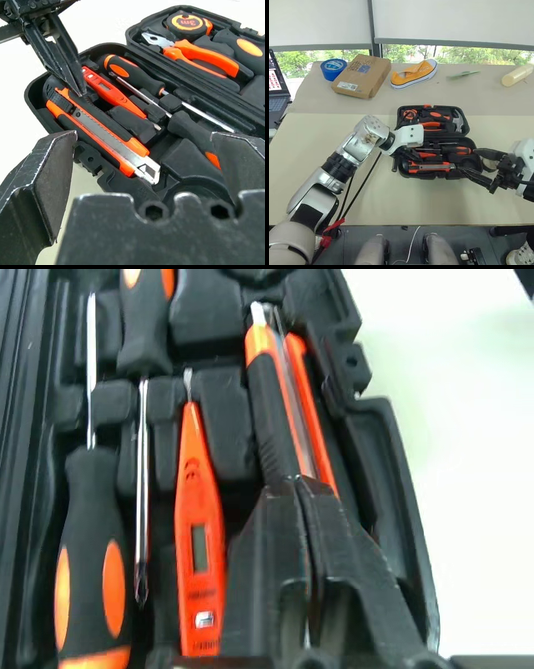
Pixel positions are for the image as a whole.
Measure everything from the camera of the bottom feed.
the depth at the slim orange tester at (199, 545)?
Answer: 12 cm, roughly.
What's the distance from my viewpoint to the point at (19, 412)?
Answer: 13 cm, roughly.
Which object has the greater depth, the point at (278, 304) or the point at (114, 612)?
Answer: It would be the point at (278, 304).
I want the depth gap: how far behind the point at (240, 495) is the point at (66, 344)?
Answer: 2 cm, approximately.
